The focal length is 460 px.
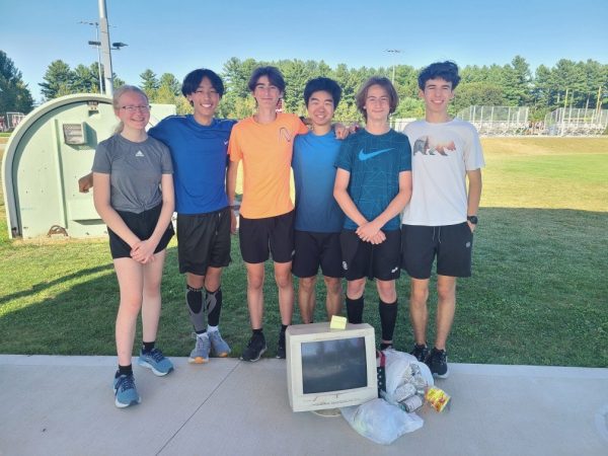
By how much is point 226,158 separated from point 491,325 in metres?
2.75

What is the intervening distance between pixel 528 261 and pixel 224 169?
4615mm

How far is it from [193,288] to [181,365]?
568 mm

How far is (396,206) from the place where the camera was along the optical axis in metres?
2.99

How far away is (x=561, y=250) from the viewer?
6676 millimetres

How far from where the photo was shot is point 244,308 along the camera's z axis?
4562 millimetres

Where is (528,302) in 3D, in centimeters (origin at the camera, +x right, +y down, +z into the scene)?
(228, 76, 466)

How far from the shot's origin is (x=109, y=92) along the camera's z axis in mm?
12031

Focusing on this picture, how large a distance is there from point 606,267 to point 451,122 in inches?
165

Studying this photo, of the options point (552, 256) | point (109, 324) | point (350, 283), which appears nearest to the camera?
point (350, 283)

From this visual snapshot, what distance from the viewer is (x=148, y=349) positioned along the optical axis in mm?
3301

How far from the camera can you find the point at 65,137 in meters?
7.29

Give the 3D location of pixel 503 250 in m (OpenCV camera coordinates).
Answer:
(2.91, 0.33, 6.68)

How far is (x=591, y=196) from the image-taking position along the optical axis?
482 inches

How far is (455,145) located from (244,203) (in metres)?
1.49

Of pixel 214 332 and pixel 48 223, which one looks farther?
pixel 48 223

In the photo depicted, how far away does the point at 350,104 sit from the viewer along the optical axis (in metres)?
78.3

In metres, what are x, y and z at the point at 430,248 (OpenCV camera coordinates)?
(0.87, 0.14, 3.14)

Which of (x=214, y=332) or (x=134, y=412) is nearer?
(x=134, y=412)

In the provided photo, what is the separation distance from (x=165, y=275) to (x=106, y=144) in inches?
119

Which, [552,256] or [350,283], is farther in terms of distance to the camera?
[552,256]

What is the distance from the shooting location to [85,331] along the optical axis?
4.00 m

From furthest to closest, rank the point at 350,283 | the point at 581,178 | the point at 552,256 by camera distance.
the point at 581,178, the point at 552,256, the point at 350,283
